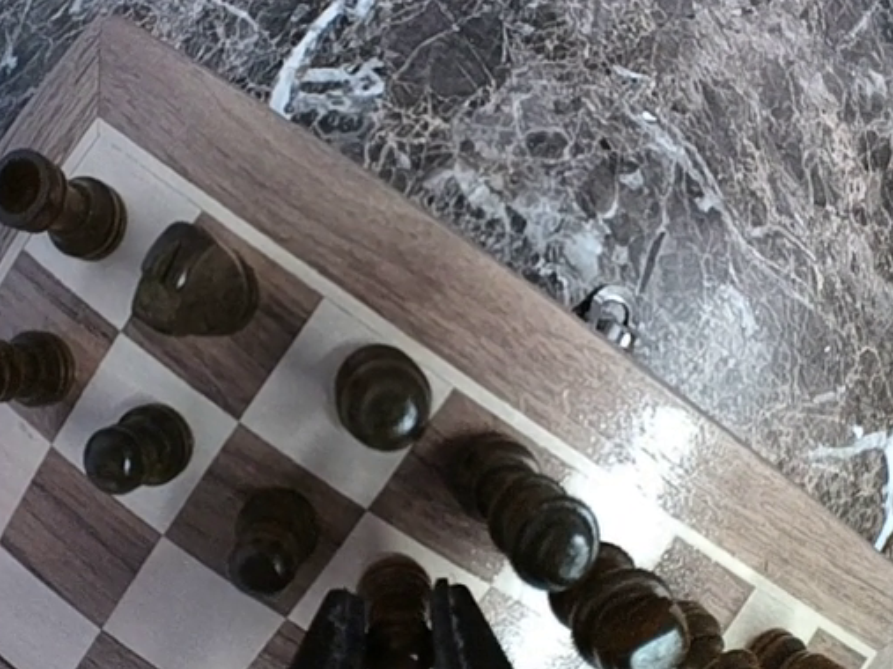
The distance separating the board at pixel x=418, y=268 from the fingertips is 6.4 centimetres.
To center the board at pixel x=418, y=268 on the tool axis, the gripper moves 0.4 centimetres right and 4.3 centimetres up.
